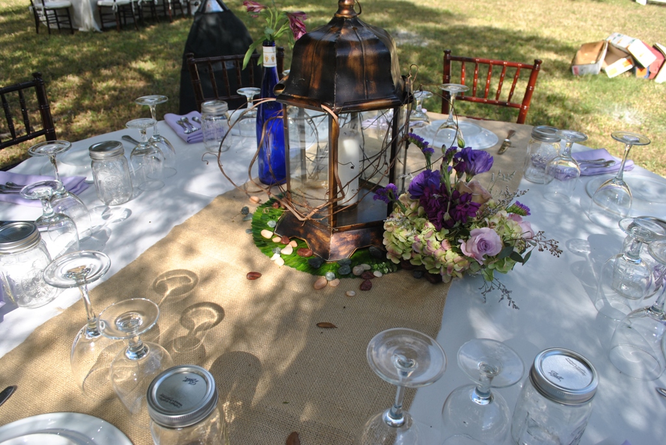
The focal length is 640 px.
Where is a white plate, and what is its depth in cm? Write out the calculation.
Location: (467, 130)
Edge pixels: (413, 130), (499, 138)
Span in the image = √((499 - 413)² + (138 - 130)²) = 86 px
True span ≈ 19.6 cm
Distance from the camera = focal length × true span / span in the image = 640 × 19.6 / 86 = 145.9 cm
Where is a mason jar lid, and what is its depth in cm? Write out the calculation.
Location: (182, 396)
Edge pixels: (147, 412), (214, 381)
Span in the image = √((214 - 147)² + (412 - 381)²) = 74 px
True span ≈ 7.8 cm
Distance from the camera = focal length × true span / span in the image = 640 × 7.8 / 74 = 67.5 cm
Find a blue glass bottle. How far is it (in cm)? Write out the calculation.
Location: (272, 124)
Edge pixels: (268, 42), (272, 184)
Span in the image = √((272 - 268)² + (184 - 42)²) = 142 px
True span ≈ 27.4 cm
Distance from the camera = focal length × true span / span in the image = 640 × 27.4 / 142 = 123.5 cm
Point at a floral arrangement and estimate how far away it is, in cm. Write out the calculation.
Location: (459, 221)
Edge pixels: (388, 185), (559, 255)
Span in the image = √((559 - 388)² + (255 - 185)²) = 185 px
True span ≈ 27.9 cm
Distance from the camera = focal length × true span / span in the image = 640 × 27.9 / 185 = 96.5 cm
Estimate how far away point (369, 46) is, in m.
0.94
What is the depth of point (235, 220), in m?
1.19
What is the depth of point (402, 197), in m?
1.03
